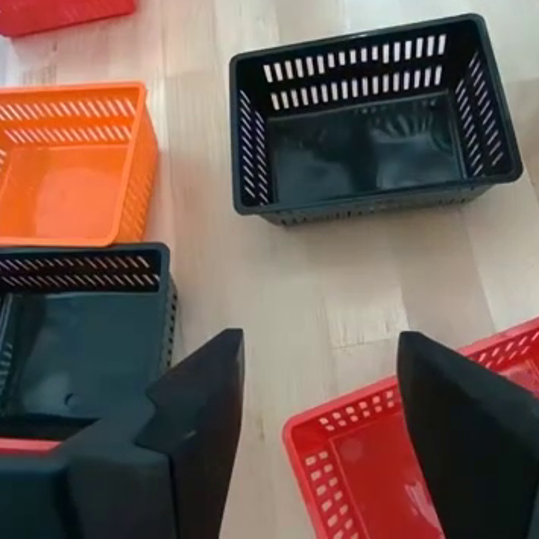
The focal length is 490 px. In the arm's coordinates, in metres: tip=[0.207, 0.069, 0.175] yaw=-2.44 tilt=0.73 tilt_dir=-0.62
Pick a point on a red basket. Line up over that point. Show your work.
Red basket: at (345, 439)
Spot straight below the gripper: (360, 400)
Error right in the picture ≈ -0.013 m
Error up in the picture ≈ -0.017 m
Picture right, in the arm's axes = (cos(yaw), sin(yaw)) = (cos(-2.44), sin(-2.44)) = (-0.764, -0.645)
Picture up, in the arm's axes = (-sin(yaw), cos(yaw)) = (0.645, -0.764)
Move = error right × picture right + error up × picture up = -0.013 × (-0.764, -0.645) + (-0.017) × (0.645, -0.764) = (-0.001, 0.021) m
Target = tip + move = (0.207, 0.069) + (-0.001, 0.021) = (0.206, 0.090) m
Distance to move = √((-0.001)² + 0.021²) = 0.021 m
Lined up before moving (within 0.02 m)? 0.021 ≥ 0.02, so no
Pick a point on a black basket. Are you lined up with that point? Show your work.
Black basket: at (372, 123)
Spot straight below the gripper: (360, 400)
Error right in the picture ≈ 0.016 m
Error up in the picture ≈ 0.194 m
Picture right, in the arm's axes = (cos(yaw), sin(yaw)) = (cos(-2.44), sin(-2.44)) = (-0.764, -0.645)
Picture up, in the arm's axes = (-sin(yaw), cos(yaw)) = (0.645, -0.764)
Move = error right × picture right + error up × picture up = 0.016 × (-0.764, -0.645) + 0.194 × (0.645, -0.764) = (0.113, -0.159) m
Target = tip + move = (0.207, 0.069) + (0.113, -0.159) = (0.320, -0.090) m
Distance to move = √(0.113² + (-0.159)²) = 0.195 m
Lined up (within 0.02 m)? 0.195 ≥ 0.02, so no
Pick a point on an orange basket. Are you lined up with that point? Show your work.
Orange basket: at (38, 175)
Spot straight below the gripper: (360, 400)
Error right in the picture ≈ -0.246 m
Error up in the picture ≈ 0.179 m
Picture right, in the arm's axes = (cos(yaw), sin(yaw)) = (cos(-2.44), sin(-2.44)) = (-0.764, -0.645)
Picture up, in the arm's axes = (-sin(yaw), cos(yaw)) = (0.645, -0.764)
Move = error right × picture right + error up × picture up = -0.246 × (-0.764, -0.645) + 0.179 × (0.645, -0.764) = (0.303, 0.022) m
Target = tip + move = (0.207, 0.069) + (0.303, 0.022) = (0.510, 0.091) m
Distance to move = √(0.303² + 0.022²) = 0.304 m
Lined up (within 0.02 m)? 0.304 ≥ 0.02, so no
